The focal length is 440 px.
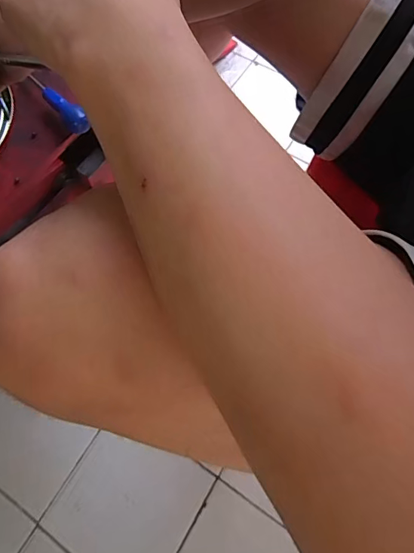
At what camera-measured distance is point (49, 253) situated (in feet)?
0.539

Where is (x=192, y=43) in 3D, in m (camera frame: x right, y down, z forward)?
(-0.005, -0.085, 0.146)

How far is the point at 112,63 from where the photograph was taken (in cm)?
14.5

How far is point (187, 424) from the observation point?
0.575 ft

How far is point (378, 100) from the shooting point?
0.367 metres

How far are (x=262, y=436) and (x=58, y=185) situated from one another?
868mm

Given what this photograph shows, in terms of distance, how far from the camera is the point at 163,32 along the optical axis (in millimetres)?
145

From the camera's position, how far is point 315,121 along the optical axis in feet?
1.384

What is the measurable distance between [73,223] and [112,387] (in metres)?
0.061

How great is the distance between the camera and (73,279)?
6.35 inches

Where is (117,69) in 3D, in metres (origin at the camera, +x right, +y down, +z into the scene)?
(-0.032, -0.074, 0.144)

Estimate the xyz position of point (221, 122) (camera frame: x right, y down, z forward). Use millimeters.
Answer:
(5, -52, 139)

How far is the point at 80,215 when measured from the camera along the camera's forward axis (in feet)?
0.557

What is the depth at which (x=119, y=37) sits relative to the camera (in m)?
0.146
